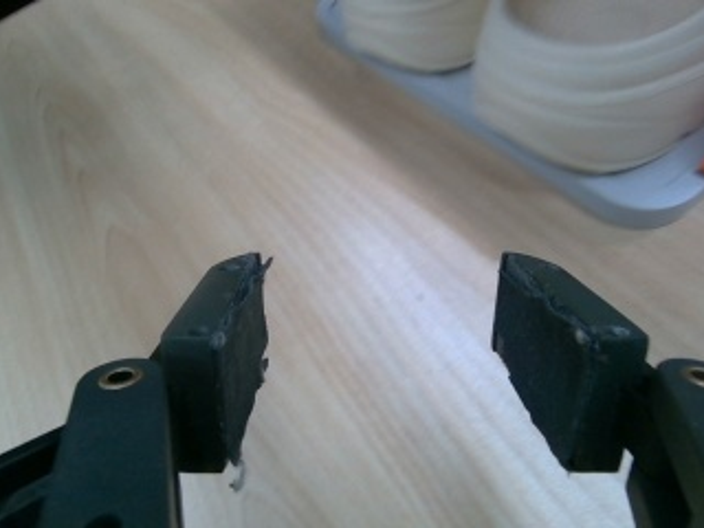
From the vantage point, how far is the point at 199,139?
273 millimetres

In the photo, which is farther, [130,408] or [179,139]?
[179,139]

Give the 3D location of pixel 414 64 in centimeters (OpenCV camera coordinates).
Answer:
(3.1, -9.9, 23.7)

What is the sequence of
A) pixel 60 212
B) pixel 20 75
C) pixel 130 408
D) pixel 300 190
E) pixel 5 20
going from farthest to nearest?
pixel 5 20, pixel 20 75, pixel 60 212, pixel 300 190, pixel 130 408

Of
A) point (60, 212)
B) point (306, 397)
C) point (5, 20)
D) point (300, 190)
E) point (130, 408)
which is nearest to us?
point (130, 408)

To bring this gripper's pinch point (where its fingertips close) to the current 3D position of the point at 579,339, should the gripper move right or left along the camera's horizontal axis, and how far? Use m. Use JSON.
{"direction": "right", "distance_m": 0.028}

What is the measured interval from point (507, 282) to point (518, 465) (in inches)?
3.41

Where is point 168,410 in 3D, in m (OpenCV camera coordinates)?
(-0.024, 0.019, 0.063)

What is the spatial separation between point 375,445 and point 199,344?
0.375 feet

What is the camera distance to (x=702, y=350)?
16.1cm

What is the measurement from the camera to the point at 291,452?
6.72 inches

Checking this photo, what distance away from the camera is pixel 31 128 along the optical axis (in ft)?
1.04

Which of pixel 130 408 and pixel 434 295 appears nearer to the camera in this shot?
pixel 130 408

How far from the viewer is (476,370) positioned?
0.17m

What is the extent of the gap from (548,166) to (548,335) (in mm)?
139

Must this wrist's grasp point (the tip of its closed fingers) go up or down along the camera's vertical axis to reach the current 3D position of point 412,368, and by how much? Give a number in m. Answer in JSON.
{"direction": "down", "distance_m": 0.030}

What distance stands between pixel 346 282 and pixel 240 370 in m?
0.12

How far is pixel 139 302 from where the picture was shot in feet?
0.72

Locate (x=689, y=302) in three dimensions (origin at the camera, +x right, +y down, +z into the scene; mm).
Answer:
(119, 14, 170)

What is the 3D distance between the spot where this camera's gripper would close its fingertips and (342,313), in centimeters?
8.5

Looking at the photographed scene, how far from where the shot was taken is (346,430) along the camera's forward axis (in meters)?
0.17

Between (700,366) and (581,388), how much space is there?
17 millimetres

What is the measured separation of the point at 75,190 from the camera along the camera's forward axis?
0.895 ft

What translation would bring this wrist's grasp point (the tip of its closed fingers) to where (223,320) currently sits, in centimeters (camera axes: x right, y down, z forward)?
(-2.7, 0.0, -3.8)

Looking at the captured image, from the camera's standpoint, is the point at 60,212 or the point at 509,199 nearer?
the point at 509,199

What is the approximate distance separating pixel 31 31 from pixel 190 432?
1.520 ft

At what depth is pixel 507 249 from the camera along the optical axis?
196mm
